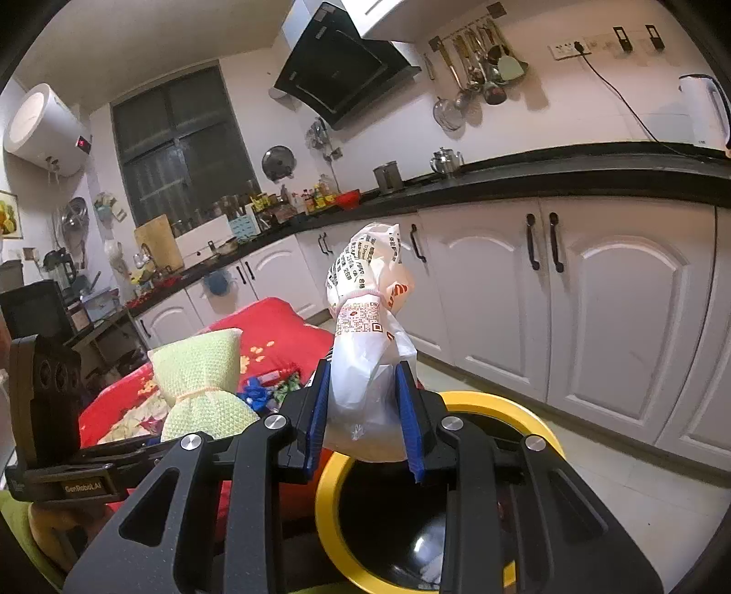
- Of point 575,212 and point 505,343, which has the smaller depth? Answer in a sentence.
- That would be point 575,212.
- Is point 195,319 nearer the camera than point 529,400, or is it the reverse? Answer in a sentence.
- I'd say point 529,400.
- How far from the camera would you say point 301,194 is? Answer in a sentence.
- That's 225.0 cm.
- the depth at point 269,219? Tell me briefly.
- About 215.6 cm from the camera.
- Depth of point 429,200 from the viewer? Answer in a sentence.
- The camera is 71.3 cm from point 429,200.
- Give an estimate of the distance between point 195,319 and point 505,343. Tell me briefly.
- About 170.5 cm apart.
